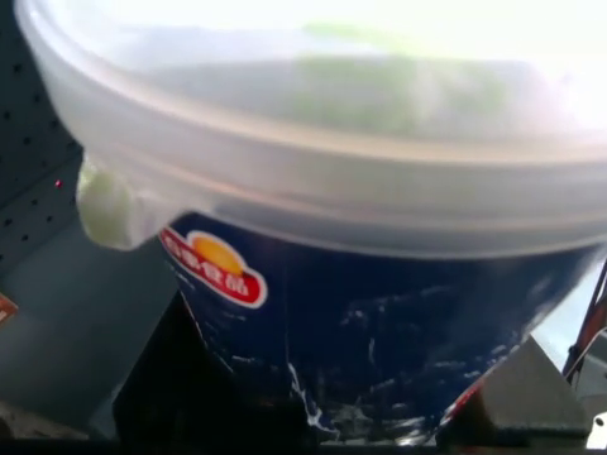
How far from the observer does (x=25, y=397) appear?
28.0 centimetres

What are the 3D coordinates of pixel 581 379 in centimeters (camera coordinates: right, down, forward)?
(27.8, 15.3, 42.0)

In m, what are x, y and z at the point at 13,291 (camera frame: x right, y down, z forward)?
(-0.240, 0.053, 0.334)

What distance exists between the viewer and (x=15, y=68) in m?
0.292

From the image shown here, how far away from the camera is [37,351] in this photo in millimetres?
301

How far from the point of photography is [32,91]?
0.304m

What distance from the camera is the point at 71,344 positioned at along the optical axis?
0.304 m

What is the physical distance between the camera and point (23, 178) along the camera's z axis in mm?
325

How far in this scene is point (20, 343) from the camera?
0.305 meters

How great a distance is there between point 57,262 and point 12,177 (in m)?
0.078

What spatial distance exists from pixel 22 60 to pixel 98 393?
0.242m

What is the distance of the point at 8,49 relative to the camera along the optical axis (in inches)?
11.03

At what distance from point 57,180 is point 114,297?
0.382ft

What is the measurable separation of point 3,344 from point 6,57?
0.210 metres

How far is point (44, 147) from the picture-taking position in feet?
1.080

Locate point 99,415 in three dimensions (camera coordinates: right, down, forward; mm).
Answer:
(-138, 126, 272)

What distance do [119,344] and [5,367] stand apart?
3.26 inches
